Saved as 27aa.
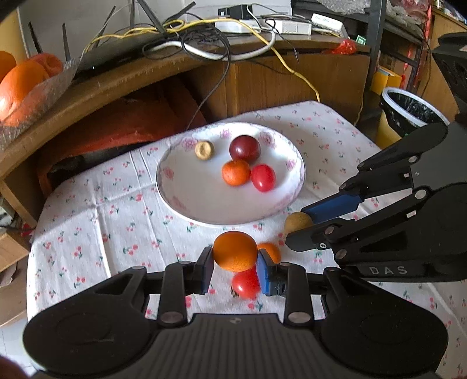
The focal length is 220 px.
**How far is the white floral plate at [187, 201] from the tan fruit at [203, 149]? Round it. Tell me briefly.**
Just about 8 cm.

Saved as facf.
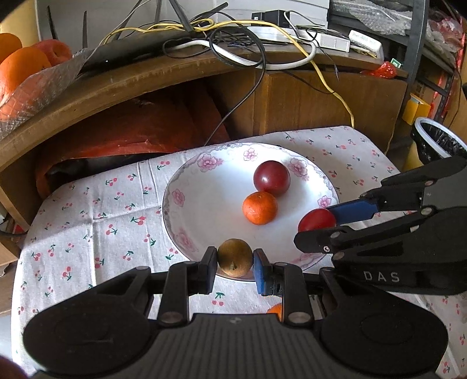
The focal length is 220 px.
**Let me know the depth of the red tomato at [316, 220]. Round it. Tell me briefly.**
Close to 17 cm.

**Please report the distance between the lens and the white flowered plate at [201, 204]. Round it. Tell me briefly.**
24 cm, roughly.

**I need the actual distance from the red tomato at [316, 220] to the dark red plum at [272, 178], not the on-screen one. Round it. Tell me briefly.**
approx 8 cm

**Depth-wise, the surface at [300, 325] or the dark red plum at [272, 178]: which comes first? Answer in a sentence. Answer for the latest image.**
It looks like the surface at [300, 325] is nearer.

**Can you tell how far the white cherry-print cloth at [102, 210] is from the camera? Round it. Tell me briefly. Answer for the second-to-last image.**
Roughly 26 cm.

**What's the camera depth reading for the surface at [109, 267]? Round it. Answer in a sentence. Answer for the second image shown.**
The depth is 19 cm.

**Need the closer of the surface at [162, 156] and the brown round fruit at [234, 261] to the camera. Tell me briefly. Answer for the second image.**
the brown round fruit at [234, 261]

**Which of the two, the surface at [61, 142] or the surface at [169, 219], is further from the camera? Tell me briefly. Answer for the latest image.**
The surface at [61, 142], I'd say.

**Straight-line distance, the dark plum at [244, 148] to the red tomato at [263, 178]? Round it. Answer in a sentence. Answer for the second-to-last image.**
I'd say 5 cm.

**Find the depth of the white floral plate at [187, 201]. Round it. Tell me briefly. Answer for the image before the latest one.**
Roughly 25 cm from the viewpoint.

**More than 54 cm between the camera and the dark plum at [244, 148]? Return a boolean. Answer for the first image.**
False

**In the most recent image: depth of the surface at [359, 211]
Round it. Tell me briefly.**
Depth: 16 cm.

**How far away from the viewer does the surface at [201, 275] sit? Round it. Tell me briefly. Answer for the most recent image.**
11 cm.

